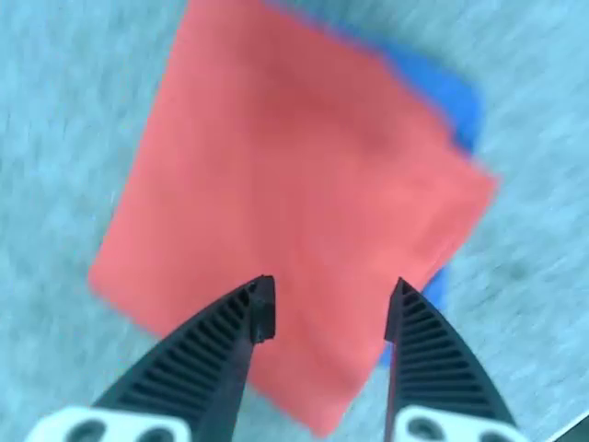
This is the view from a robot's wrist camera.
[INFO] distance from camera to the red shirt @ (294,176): 8 inches
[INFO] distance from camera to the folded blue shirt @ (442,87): 8 inches
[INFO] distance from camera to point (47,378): 9 inches
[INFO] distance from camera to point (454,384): 3 inches
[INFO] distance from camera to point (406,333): 4 inches
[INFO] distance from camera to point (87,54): 8 inches
